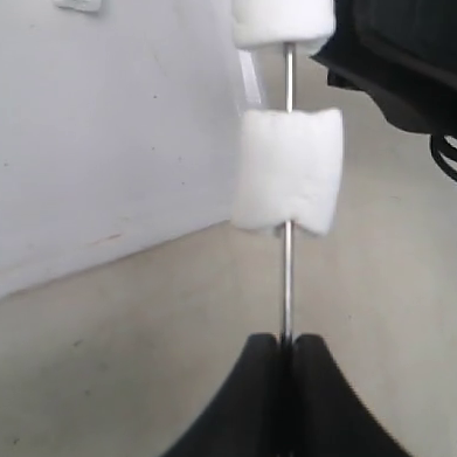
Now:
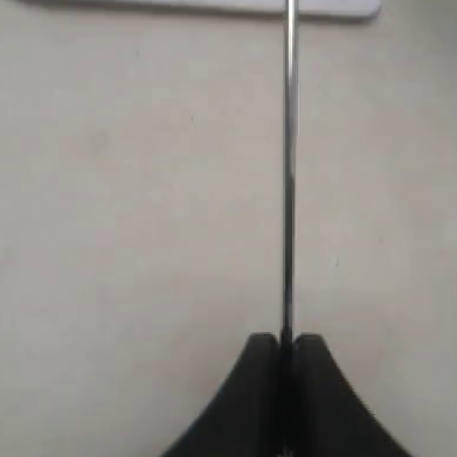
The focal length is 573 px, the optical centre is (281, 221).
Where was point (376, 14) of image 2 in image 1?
hidden
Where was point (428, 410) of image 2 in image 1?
out of view
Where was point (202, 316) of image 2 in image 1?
out of view
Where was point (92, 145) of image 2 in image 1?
out of view
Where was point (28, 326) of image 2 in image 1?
out of view
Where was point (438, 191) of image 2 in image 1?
hidden
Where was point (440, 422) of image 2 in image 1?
out of view
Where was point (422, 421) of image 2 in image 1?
out of view
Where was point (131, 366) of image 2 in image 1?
out of view
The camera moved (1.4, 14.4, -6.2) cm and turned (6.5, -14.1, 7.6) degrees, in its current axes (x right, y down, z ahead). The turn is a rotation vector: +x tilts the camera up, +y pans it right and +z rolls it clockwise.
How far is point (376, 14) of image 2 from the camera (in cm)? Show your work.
In image 1: hidden, so can't triangulate
Depth by eye: about 38.1 cm
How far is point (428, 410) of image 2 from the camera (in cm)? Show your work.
In image 1: out of view, so can't triangulate
Depth by eye: about 30.2 cm
